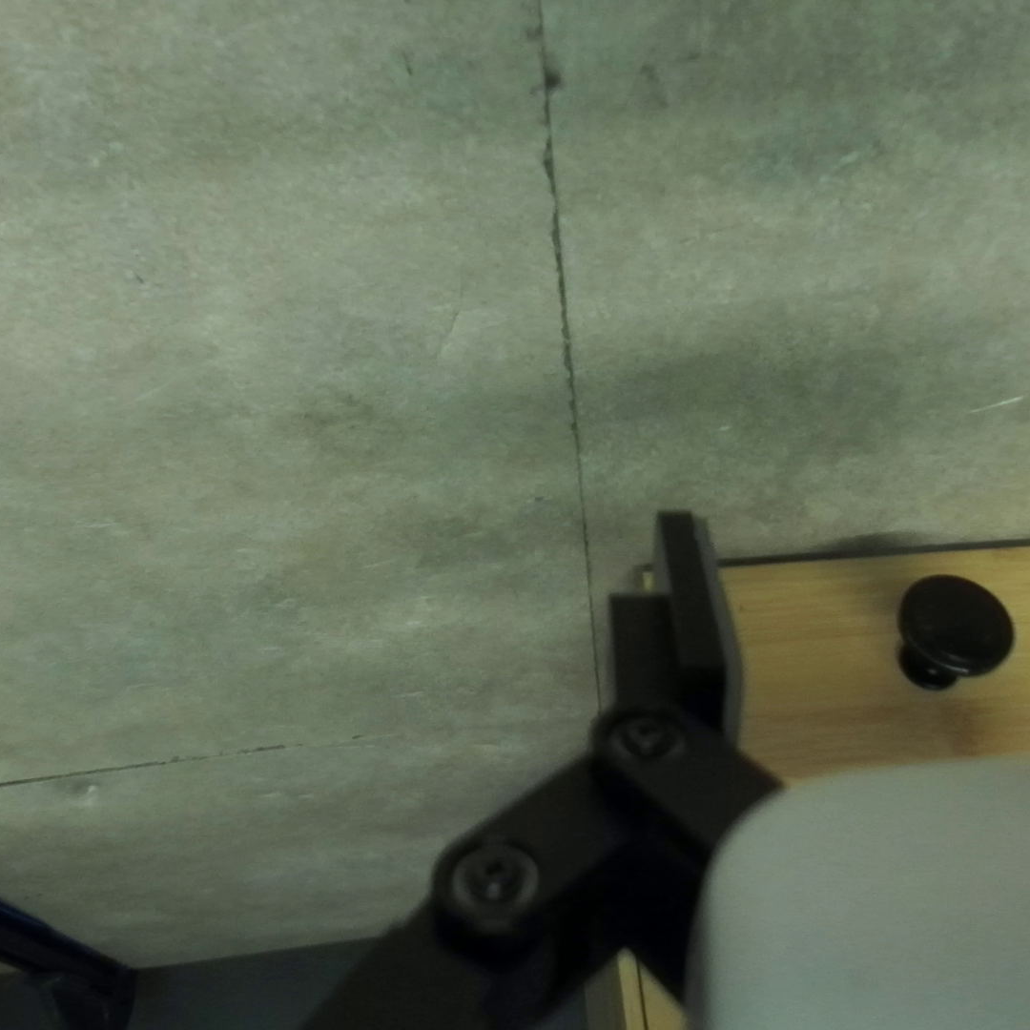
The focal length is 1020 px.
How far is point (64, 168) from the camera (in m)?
0.181
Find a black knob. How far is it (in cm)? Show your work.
Pixel: (951, 613)
Edge pixels: (900, 633), (1013, 630)
Span in the image = sqrt((1013 - 900)^2 + (633 - 630)^2) = 113 px
Actual span ≈ 3.1 cm
Depth = focal length * actual span / span in the image = 1020 * 3.1 / 113 = 28.0 cm
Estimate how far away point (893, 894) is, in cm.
7.1
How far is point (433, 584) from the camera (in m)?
0.308
